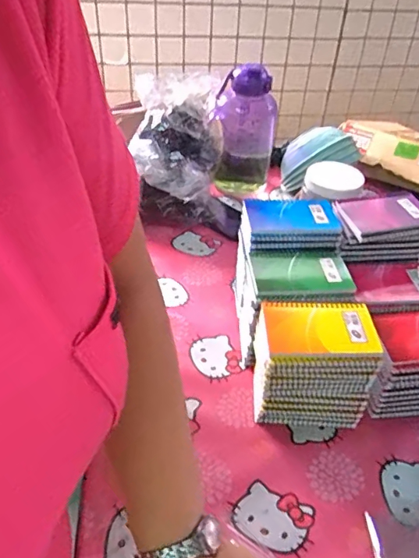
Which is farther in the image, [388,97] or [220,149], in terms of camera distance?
[388,97]

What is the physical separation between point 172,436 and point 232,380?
0.311 metres

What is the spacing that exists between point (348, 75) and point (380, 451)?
2.731 ft

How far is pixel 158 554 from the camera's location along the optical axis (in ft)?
1.166

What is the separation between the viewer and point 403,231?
71.6 centimetres

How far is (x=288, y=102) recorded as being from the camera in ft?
3.665

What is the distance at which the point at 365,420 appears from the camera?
0.631m

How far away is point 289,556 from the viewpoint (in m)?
0.499

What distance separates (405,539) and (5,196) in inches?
21.18

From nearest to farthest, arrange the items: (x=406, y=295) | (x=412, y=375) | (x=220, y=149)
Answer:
(x=412, y=375) < (x=406, y=295) < (x=220, y=149)

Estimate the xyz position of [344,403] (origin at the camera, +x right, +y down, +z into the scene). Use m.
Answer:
(0.167, 0.154, 0.596)

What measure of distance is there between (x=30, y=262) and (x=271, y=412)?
0.475m

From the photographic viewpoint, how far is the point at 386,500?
54.8 cm

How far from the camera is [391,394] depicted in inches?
23.95

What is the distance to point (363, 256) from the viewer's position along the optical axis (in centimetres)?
71.4

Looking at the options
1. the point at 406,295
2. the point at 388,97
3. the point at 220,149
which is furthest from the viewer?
the point at 388,97

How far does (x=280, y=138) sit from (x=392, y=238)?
0.522 metres

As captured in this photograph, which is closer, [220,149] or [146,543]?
[146,543]

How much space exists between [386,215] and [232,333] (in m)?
0.287

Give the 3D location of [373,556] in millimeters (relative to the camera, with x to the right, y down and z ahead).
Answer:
(173, 293, 498)

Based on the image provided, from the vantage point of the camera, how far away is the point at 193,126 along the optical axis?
89.4cm

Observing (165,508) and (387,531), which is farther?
(387,531)

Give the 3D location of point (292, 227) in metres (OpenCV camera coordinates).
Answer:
(0.120, -0.073, 0.702)
